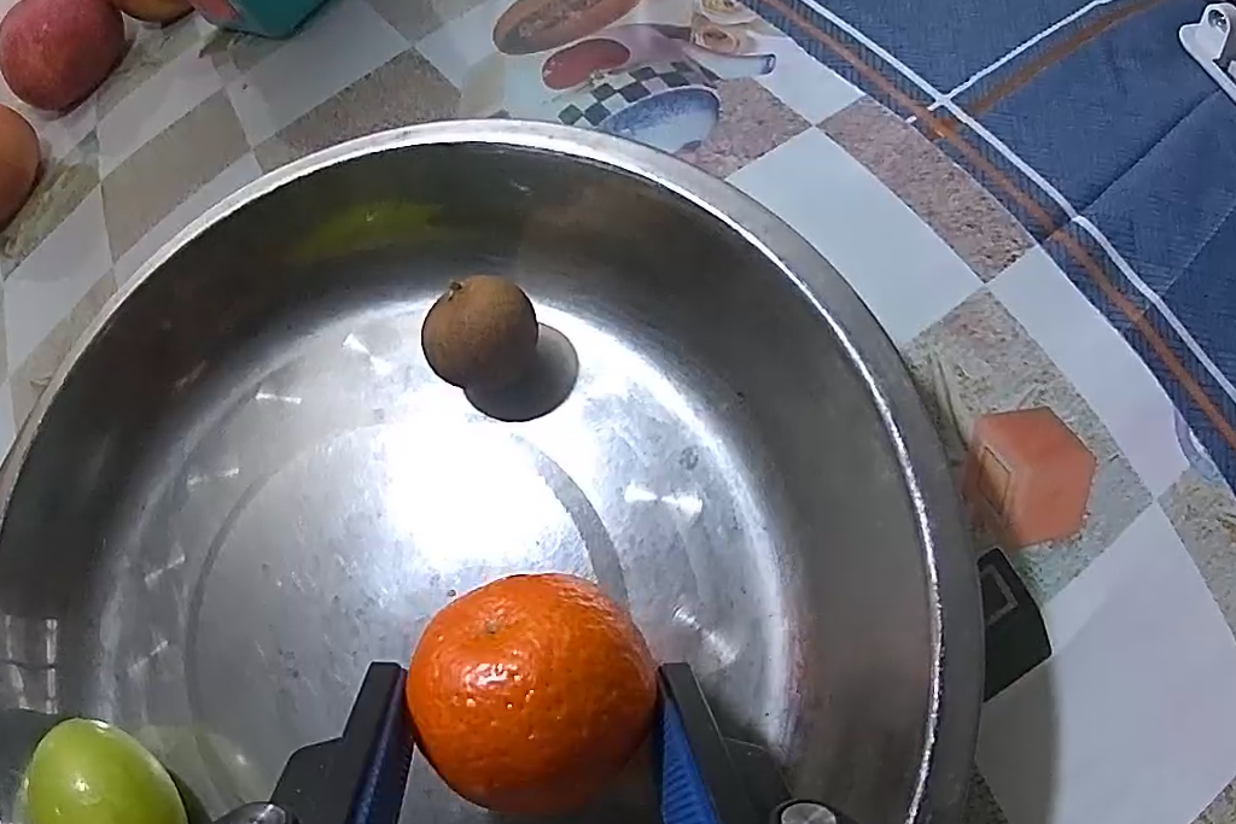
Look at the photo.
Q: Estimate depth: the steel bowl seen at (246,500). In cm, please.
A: Seen from the camera, the steel bowl seen at (246,500) lies at a depth of 18 cm.
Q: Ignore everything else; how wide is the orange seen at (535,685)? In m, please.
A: In reality, the orange seen at (535,685) is 0.04 m wide.
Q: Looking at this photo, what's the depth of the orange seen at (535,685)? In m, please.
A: Along the camera's viewing axis, the orange seen at (535,685) is 0.10 m out.
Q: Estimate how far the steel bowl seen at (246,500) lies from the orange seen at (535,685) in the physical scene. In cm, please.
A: Straight-line distance, the orange seen at (535,685) to the steel bowl seen at (246,500): 11 cm.
